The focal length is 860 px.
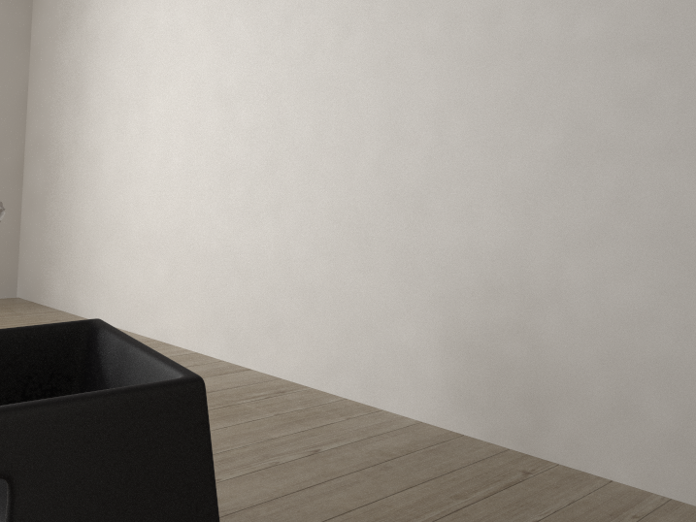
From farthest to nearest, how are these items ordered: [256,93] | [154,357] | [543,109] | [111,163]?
1. [111,163]
2. [256,93]
3. [543,109]
4. [154,357]

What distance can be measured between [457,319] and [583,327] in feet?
1.67

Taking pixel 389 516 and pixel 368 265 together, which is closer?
pixel 389 516

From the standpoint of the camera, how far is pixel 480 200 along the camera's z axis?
10.6 ft

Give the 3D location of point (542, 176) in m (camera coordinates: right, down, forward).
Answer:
(0.69, -0.30, 3.07)

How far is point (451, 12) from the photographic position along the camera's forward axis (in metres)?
3.28

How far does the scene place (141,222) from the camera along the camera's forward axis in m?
4.58

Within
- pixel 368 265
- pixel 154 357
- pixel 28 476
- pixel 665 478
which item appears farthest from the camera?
pixel 368 265

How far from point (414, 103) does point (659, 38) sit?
3.22 ft

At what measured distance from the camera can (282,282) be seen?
12.8 feet

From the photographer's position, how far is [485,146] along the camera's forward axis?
10.5 feet

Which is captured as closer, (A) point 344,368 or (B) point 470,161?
(B) point 470,161

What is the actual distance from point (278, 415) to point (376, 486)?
0.75 meters

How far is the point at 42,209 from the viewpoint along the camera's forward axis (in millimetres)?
5214

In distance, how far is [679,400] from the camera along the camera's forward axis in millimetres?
2788

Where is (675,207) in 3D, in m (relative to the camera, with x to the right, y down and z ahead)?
(1.05, -0.17, 2.77)

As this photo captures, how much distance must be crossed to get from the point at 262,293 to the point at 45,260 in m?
1.89

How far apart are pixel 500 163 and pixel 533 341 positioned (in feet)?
2.16

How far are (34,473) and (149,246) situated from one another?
3.25 metres

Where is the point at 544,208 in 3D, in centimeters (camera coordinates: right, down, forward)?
(70, -19, 307)

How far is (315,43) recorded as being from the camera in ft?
12.3

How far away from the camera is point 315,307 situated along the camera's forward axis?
3783 millimetres

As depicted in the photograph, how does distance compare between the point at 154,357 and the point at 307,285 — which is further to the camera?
the point at 307,285
